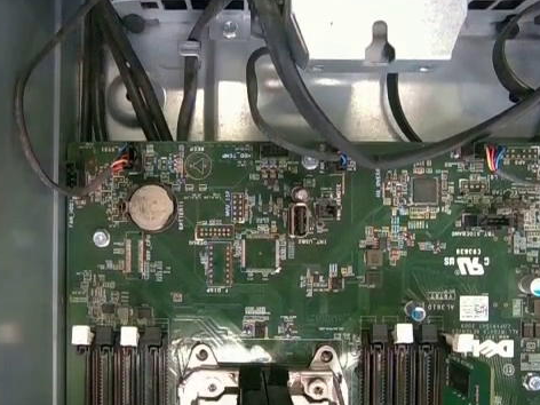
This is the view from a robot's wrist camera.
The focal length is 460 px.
**Question:** Determine whether the spot at pixel [207, 85] is positioned at a distance of less than 10 cm from the camera. True or false?
**Answer:** False

**Question:** Check whether the distance from the camera to the spot at pixel [493, 128] exceeds 10 cm. True or false?
**Answer:** True

**Question:** Please tell me the depth of the spot at pixel [411, 209] as seen from the camera. Answer in a sentence.
**Answer:** The camera is 20.9 cm from the spot at pixel [411, 209].

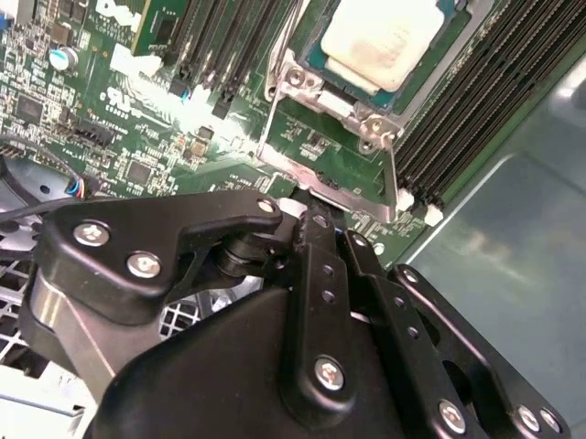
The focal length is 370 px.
**Question:** Determine whether the spot at pixel [227, 328] is positioned at a distance of less than 3 cm from the camera. True or false?
**Answer:** False

**Question:** Check whether the distance from the camera to the spot at pixel [208, 111] exceeds 31 cm. True or false?
**Answer:** False

**Question:** Please tell me the depth of the spot at pixel [222, 231] as seen from the camera. Answer in a sentence.
**Answer:** The camera is 9.8 cm from the spot at pixel [222, 231].

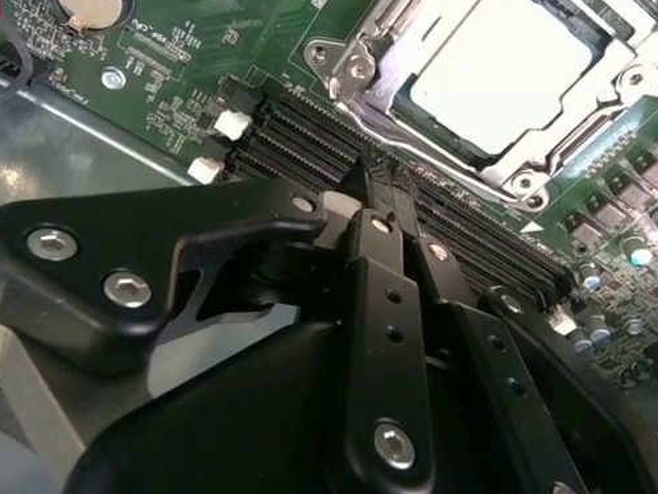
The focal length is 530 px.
**Question:** Determine whether the spot at pixel [437, 333] is positioned at a distance of less than 20 cm from the camera. True or false?
**Answer:** True

**Question:** Check whether the distance from the camera to the spot at pixel [137, 387] exceeds 6 cm. True or false?
**Answer:** True

**Question:** Please tell me the depth of the spot at pixel [128, 87] as seen from the camera. Answer in a sentence.
**Answer:** The camera is 17.4 cm from the spot at pixel [128, 87].

